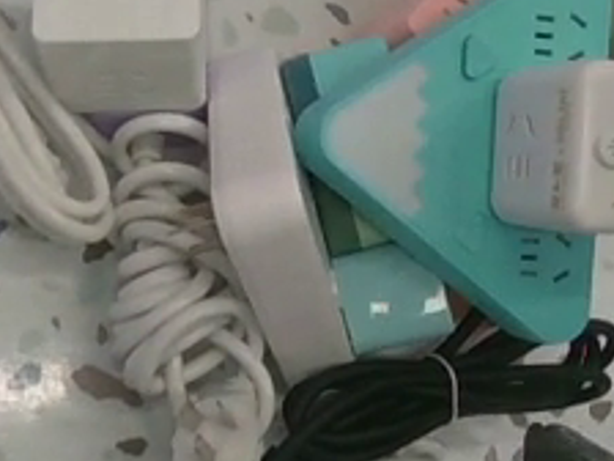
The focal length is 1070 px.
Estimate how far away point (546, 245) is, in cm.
40.8
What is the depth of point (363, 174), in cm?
38.5
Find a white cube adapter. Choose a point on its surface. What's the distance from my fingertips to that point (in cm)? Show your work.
Where the fingertips would meet: at (207, 443), depth ≈ 14.8 cm
White cube adapter: at (119, 12), depth ≈ 37.2 cm
Forward = object depth − fingertip depth = 37.2 − 14.8 = 22.4 cm
Right of the fingertips ≈ -4.3 cm
Down from the fingertips ≈ -11.3 cm
Distance = √(forward² + right² + down²) = √(22.4² + (-4.3)² + (-11.3)²) = 25.5 cm
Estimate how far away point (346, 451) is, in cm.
43.2
